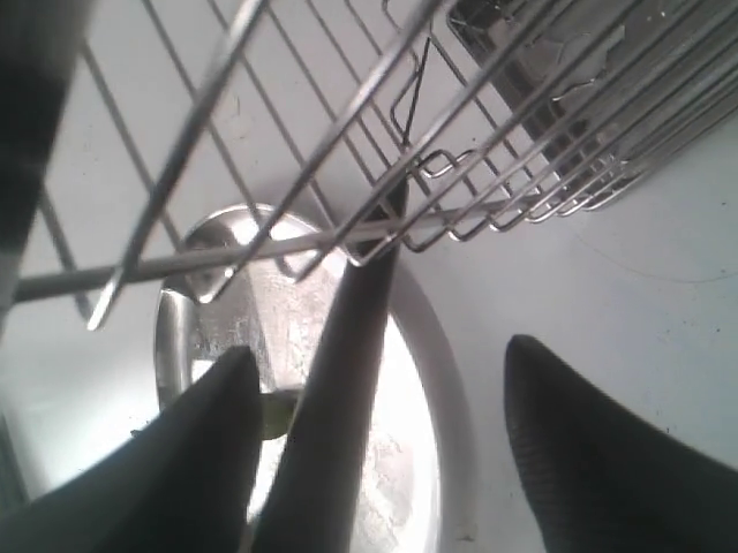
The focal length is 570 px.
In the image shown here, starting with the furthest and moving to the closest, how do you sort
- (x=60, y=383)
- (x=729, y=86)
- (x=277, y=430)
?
(x=60, y=383), (x=277, y=430), (x=729, y=86)

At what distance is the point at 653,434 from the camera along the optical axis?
0.082 m

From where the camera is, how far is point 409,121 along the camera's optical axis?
28.8 centimetres

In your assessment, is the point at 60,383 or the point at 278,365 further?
the point at 60,383

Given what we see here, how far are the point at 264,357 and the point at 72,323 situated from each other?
0.318 meters

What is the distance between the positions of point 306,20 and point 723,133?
234mm

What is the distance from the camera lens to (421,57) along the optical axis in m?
0.283

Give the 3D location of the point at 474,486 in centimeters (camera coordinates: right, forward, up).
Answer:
(5.1, 27.4, -11.3)

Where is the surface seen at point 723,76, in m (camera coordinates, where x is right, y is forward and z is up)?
(0.123, 0.198, 0.060)

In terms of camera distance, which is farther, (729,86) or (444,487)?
(444,487)

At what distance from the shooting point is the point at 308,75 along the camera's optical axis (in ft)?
1.102

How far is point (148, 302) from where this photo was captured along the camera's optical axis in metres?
0.482

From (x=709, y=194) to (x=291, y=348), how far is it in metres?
0.241

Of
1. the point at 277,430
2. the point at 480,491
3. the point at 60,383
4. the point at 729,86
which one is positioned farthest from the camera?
the point at 60,383

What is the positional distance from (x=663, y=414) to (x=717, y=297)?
0.160ft

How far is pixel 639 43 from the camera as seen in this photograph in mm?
214

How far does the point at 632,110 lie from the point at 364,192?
0.142 m

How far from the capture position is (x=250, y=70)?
1.171 ft

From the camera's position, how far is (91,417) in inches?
22.24

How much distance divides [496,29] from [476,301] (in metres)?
0.123

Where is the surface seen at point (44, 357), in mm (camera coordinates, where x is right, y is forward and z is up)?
(-362, 643, -120)

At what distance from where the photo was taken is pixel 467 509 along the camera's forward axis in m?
0.277

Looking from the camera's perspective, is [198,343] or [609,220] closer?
[609,220]
